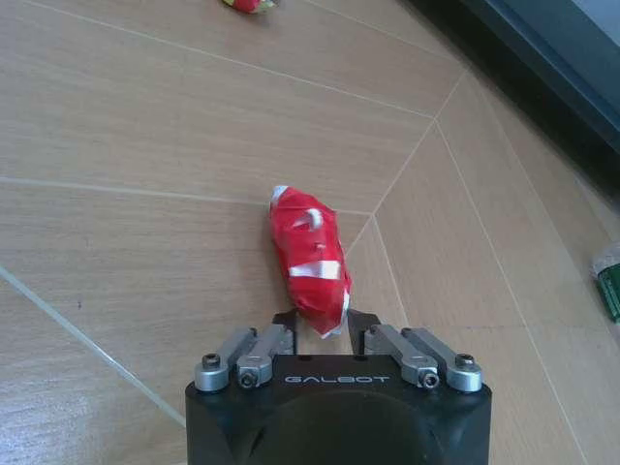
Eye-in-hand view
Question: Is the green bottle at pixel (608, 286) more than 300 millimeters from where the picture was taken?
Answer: Yes

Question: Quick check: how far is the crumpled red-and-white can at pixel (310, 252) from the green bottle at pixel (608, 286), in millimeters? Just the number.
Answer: 386

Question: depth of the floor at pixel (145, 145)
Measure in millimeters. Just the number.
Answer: 237

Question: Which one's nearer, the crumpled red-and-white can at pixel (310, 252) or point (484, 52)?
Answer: crumpled red-and-white can at pixel (310, 252)

